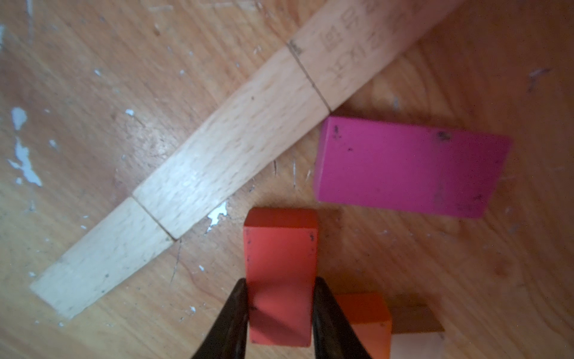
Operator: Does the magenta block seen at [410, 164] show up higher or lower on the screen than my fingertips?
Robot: Higher.
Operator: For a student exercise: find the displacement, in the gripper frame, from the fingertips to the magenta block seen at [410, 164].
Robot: 4.3 centimeters to the right / 6.0 centimeters up / 0.1 centimeters forward.
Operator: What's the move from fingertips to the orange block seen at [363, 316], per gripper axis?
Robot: 3.7 centimeters to the right / 0.7 centimeters down / 0.7 centimeters back.
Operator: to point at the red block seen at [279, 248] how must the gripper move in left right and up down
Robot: 0.1 centimeters to the left / 2.8 centimeters up.
